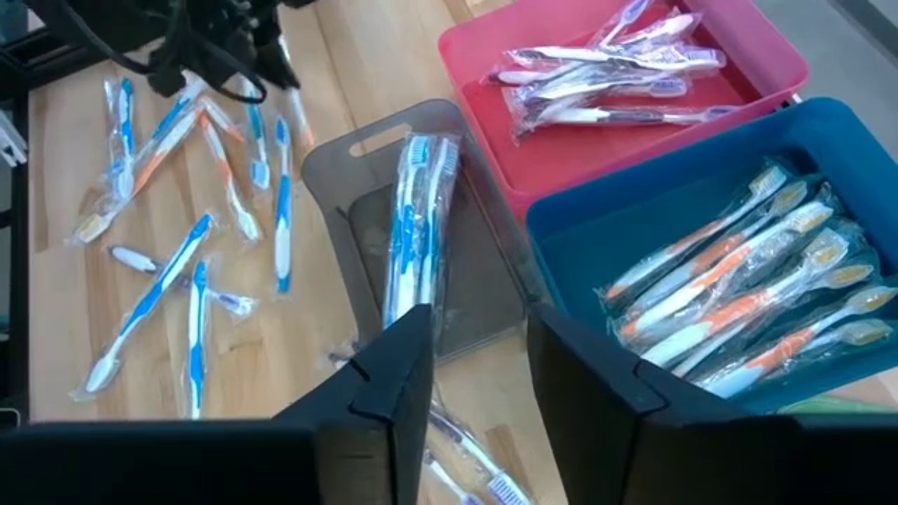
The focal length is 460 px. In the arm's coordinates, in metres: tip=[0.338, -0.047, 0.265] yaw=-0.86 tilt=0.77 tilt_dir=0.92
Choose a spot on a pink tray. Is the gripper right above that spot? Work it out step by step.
Pink tray: pixel (765, 63)
Spot straight below the gripper: (530, 401)
Offset right in the picture ≈ 0.214 m
Offset up in the picture ≈ 0.263 m
Picture right, in the arm's axes = (cos(yaw), sin(yaw)) = (cos(-0.86), sin(-0.86)) = (0.652, -0.758)
Picture up, in the arm's axes = (-sin(yaw), cos(yaw)) = (0.758, 0.652)
Move = offset right × picture right + offset up × picture up = 0.214 × (0.652, -0.758) + 0.263 × (0.758, 0.652) = (0.339, 0.009) m
New position = tip + move = (0.338, -0.047) + (0.339, 0.009) = (0.677, -0.038) m
Length of the move = √(0.339² + 0.009²) = 0.339 m
Lined up (within 0.02 m)? 0.339 ≥ 0.02, so no
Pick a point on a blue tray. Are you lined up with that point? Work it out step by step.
Blue tray: pixel (563, 246)
Spot straight below the gripper: (530, 401)
Offset right in the picture ≈ 0.036 m
Offset up in the picture ≈ 0.126 m
Picture right, in the arm's axes = (cos(yaw), sin(yaw)) = (cos(-0.86), sin(-0.86)) = (0.652, -0.758)
Picture up, in the arm's axes = (-sin(yaw), cos(yaw)) = (0.758, 0.652)
Move = offset right × picture right + offset up × picture up = 0.036 × (0.652, -0.758) + 0.126 × (0.758, 0.652) = (0.119, 0.055) m
New position = tip + move = (0.338, -0.047) + (0.119, 0.055) = (0.457, 0.008) m
Length of the move = √(0.119² + 0.055²) = 0.131 m
Lined up (within 0.02 m)? 0.131 ≥ 0.02, so no
